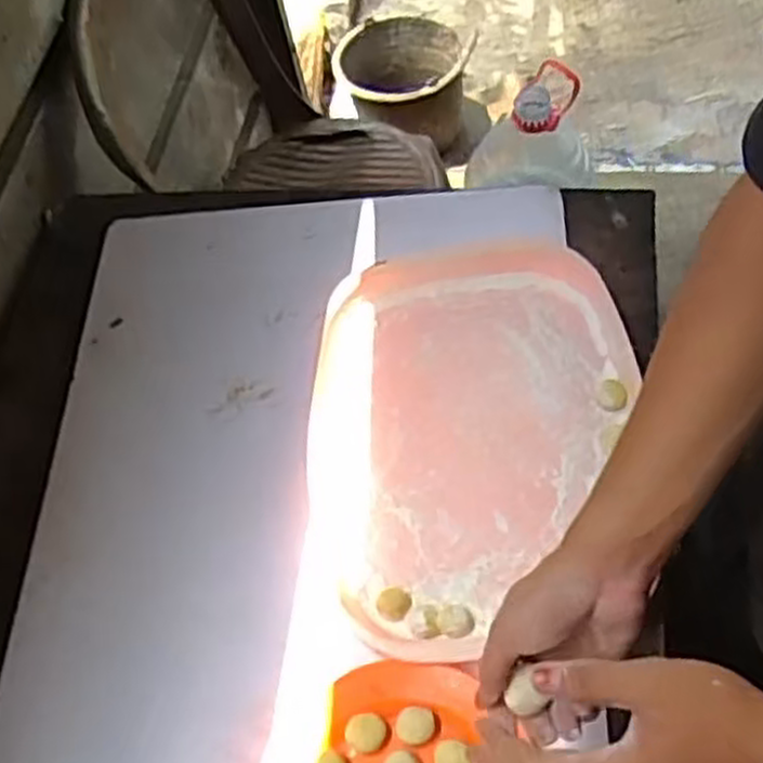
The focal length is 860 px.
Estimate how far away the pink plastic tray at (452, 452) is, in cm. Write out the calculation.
Endpoints: (468, 247), (468, 664)
Actual size ≈ 38.8 cm
Size in the image = 664 − 247 = 417 px
Depth = focal length × actual size / size in the image = 860 × 38.8 / 417 = 80.0 cm
